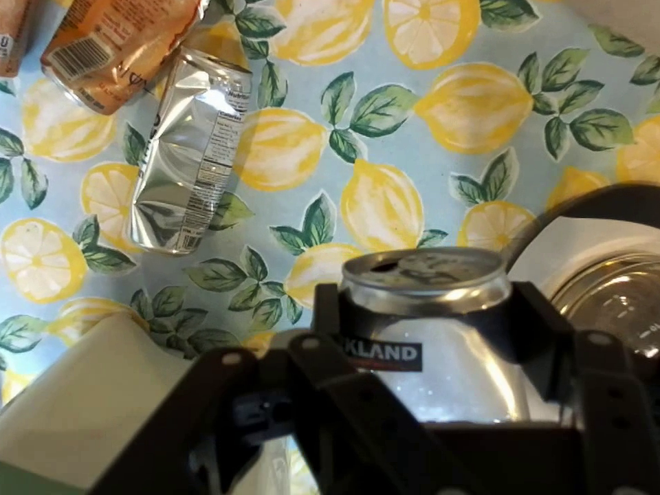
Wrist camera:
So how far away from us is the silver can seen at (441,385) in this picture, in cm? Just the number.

14.2

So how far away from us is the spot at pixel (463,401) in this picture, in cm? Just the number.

14.3

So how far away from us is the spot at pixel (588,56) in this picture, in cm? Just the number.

39.1

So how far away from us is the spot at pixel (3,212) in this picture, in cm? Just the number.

43.8

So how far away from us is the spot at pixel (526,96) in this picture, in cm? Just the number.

40.1

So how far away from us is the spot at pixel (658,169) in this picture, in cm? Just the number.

42.3

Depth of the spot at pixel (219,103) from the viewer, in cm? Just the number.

36.2

